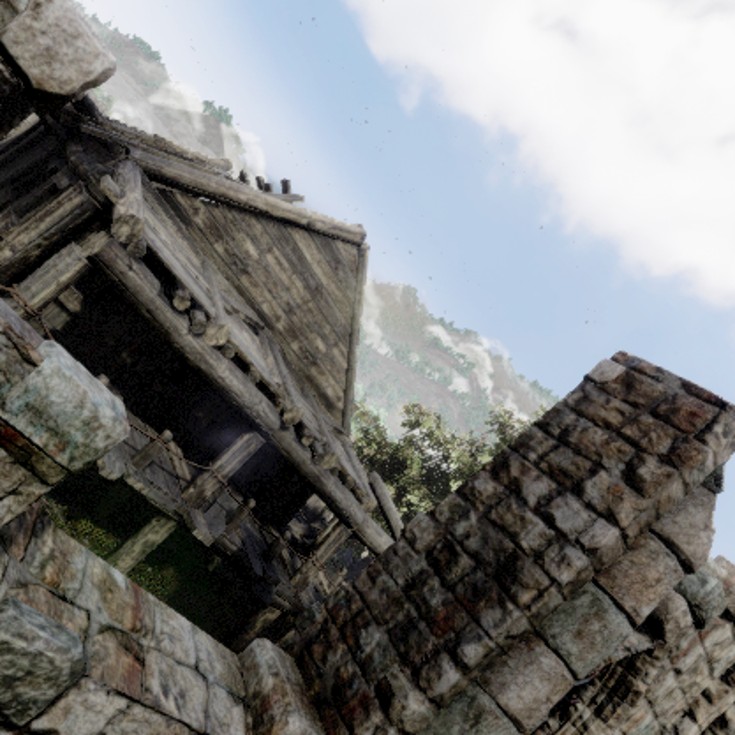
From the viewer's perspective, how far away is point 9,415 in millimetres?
2032

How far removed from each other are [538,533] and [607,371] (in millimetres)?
1803

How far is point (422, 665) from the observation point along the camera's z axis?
456cm

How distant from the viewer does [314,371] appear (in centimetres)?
1352

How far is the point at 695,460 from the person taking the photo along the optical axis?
477cm

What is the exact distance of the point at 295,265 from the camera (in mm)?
11959

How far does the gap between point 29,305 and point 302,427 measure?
5.75 meters

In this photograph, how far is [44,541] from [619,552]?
4.28 m

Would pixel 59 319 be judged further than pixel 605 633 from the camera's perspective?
Yes

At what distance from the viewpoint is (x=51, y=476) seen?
223 centimetres

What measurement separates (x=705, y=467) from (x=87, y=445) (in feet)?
15.5

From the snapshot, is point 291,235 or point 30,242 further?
point 291,235

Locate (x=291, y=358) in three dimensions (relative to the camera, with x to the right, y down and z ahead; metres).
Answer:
(-1.82, -0.20, 13.02)

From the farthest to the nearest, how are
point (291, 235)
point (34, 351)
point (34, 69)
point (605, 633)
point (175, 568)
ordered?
point (175, 568) → point (291, 235) → point (605, 633) → point (34, 351) → point (34, 69)

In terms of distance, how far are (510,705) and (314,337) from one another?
9476 mm

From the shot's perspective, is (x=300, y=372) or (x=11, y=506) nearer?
(x=11, y=506)

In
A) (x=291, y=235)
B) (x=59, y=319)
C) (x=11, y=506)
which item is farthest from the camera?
(x=291, y=235)

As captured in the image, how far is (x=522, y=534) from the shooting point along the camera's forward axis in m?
4.95

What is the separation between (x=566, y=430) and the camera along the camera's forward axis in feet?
17.9

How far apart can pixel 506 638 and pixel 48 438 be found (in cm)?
384

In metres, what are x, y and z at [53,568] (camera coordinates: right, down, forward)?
(-1.90, 1.22, 3.23)

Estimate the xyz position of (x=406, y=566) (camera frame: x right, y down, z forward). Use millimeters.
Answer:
(327, 1823, 5218)

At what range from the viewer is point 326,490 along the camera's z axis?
39.6ft
